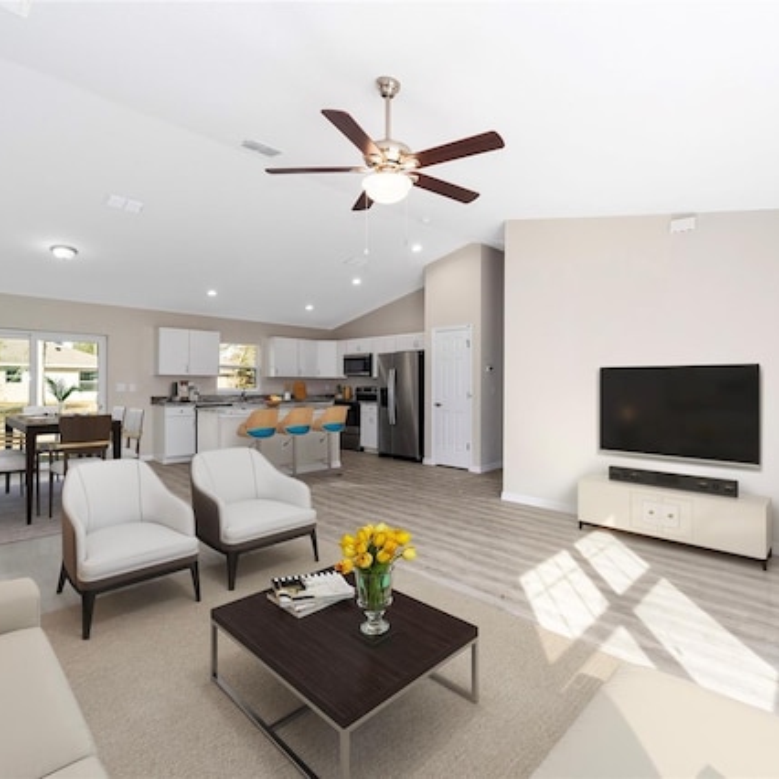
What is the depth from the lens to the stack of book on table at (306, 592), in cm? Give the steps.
Opposite edges: (271, 601), (353, 585)
True size parallel to the image plane ≈ 37.5 cm
Size in the image = √((353 - 271)² + (601 - 585)²) = 84 px
Focal length ≈ 480 px
Distance from the camera = focal length · true size / size in the image = 480 · 37.5 / 84 = 214.3 cm
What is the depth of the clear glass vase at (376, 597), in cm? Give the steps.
Opposite edges: (373, 567), (375, 637)
True size parallel to the image plane ≈ 27.1 cm
Size in the image = √((375 - 373)² + (637 - 567)²) = 70 px
Distance from the camera = focal length · true size / size in the image = 480 · 27.1 / 70 = 185.8 cm
